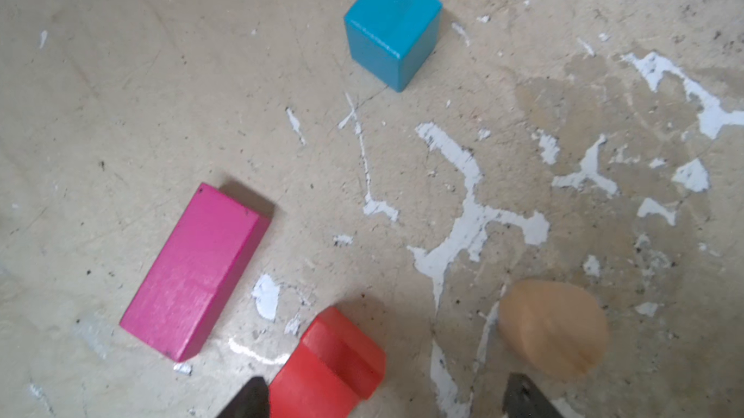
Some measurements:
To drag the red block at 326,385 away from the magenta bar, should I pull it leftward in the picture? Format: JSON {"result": "no"}
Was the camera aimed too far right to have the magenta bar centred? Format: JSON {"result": "yes"}
